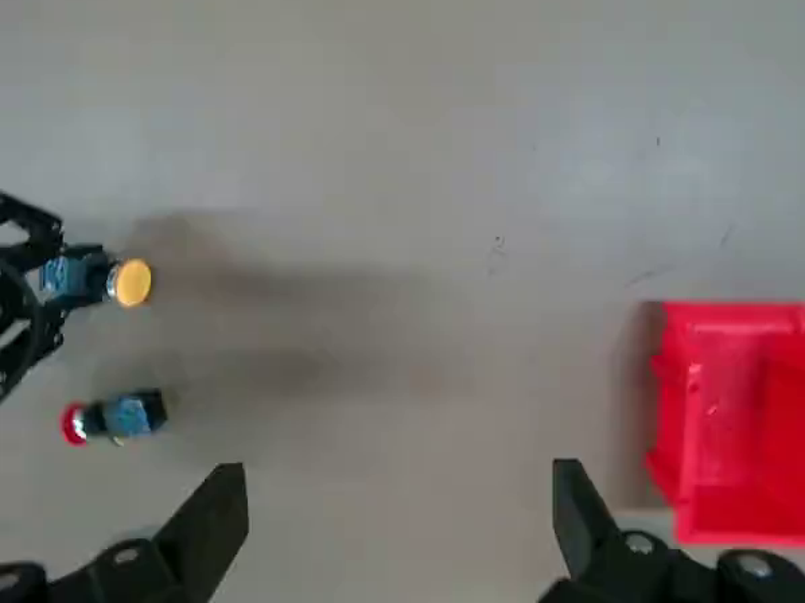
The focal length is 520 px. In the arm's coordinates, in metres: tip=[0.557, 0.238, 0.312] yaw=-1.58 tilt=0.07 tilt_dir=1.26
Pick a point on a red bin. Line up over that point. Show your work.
Red bin: pixel (751, 373)
Where the gripper would land: (446, 311)
Offset right in the picture ~ 0.262 m
Offset up in the picture ~ -0.054 m
Picture right, in the arm's axes = (cos(yaw), sin(yaw)) = (cos(-1.58), sin(-1.58)) = (-0.009, -1.000)
Picture up, in the arm's axes = (-sin(yaw), cos(yaw)) = (1.000, -0.009)
Move = offset right * picture right + offset up * picture up = 0.262 * (-0.009, -1.000) + (-0.054) * (1.000, -0.009) = (-0.056, -0.262) m
New position = tip + move = (0.557, 0.238) + (-0.056, -0.262) = (0.501, -0.024) m
Length of the move = sqrt((-0.056)**2 + (-0.262)**2) = 0.268 m
Lined up already (within 0.02 m)? 0.268 >= 0.02, so no
